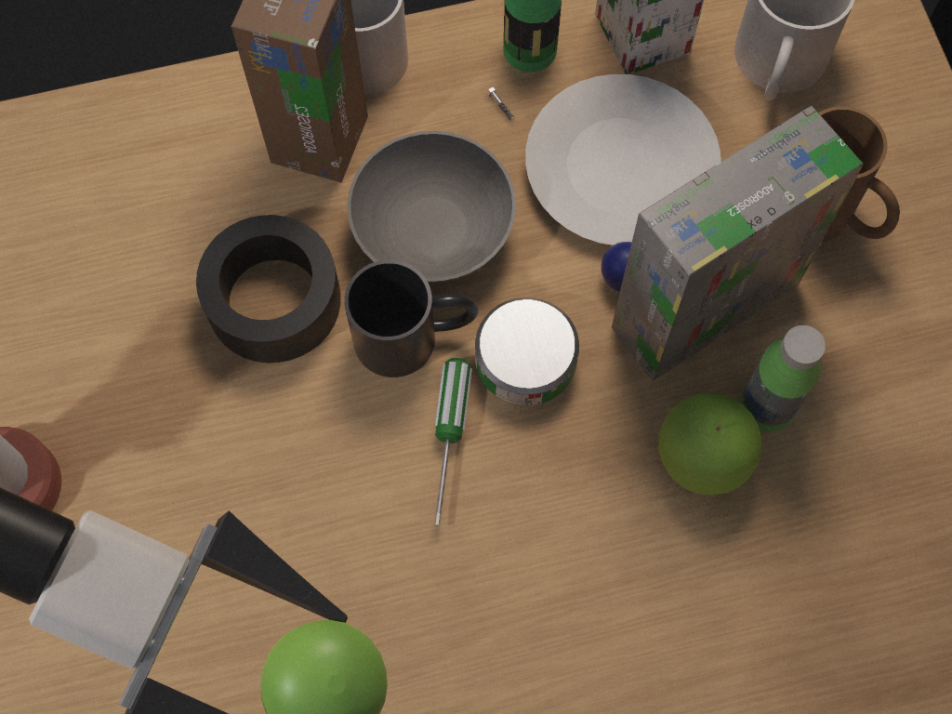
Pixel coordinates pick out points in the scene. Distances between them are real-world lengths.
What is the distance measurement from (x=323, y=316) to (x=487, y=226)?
0.167 m

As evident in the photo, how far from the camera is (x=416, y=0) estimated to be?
7.346 ft

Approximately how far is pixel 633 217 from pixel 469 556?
32.8 centimetres

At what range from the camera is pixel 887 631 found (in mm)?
1043

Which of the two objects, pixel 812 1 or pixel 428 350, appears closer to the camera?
pixel 428 350

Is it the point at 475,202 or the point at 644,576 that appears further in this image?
the point at 475,202

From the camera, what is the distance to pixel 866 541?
1.069m

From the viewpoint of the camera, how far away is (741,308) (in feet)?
3.581

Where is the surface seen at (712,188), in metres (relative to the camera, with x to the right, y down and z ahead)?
(0.166, -0.118, 0.946)

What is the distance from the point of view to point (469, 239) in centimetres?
116.0

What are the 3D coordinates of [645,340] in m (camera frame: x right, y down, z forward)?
(0.135, -0.013, 1.076)

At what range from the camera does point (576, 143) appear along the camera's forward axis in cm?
119.5

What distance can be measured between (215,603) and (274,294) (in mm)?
265

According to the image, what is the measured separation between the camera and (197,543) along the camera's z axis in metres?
0.705

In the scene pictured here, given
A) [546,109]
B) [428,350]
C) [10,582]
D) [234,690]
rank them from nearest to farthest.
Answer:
[10,582], [234,690], [428,350], [546,109]

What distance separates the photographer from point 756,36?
1170 mm

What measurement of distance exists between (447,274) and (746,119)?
12.24 inches

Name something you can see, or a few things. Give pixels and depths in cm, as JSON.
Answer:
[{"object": "bottle", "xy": [785, 377], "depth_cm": 100.4}, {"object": "bolt", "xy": [500, 103], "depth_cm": 120.8}]
